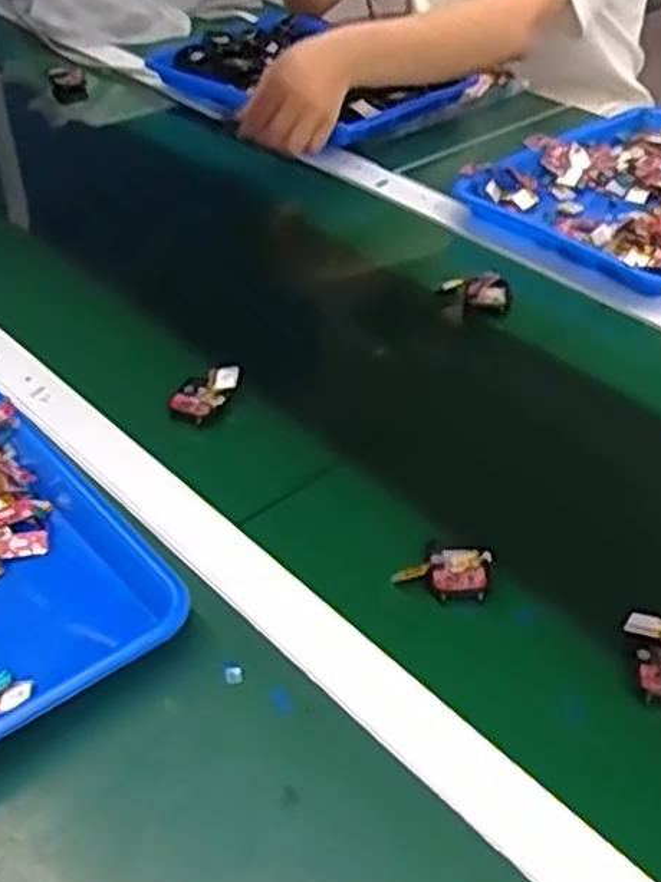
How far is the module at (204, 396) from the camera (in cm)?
69.6
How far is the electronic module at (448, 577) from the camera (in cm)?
56.9
